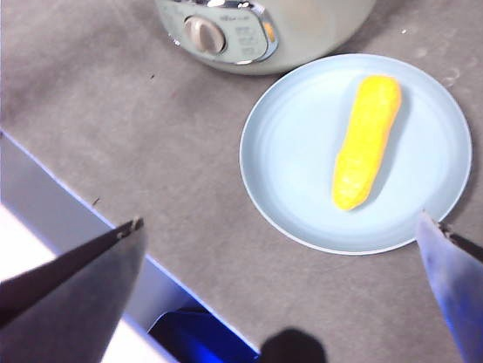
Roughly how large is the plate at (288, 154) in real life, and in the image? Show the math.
Physical size ≈ 20.0 cm
Opposite edges: (240, 154), (472, 154)
Size in the image = 472 - 240 = 232 px
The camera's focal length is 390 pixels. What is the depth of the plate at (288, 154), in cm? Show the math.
Distance from the camera = focal length · physical size / size in the image = 390 · 20.0 / 232 = 33.6 cm
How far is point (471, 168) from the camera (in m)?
0.340
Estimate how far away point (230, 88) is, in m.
0.432
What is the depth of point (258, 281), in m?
0.328
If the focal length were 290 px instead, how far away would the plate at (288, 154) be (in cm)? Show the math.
Distance from the camera = focal length · physical size / size in the image = 290 · 20.0 / 232 = 25.0 cm
